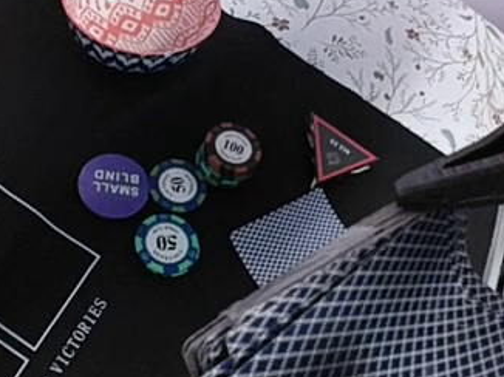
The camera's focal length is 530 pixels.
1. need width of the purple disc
4.7 centimetres
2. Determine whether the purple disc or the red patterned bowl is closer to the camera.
the purple disc
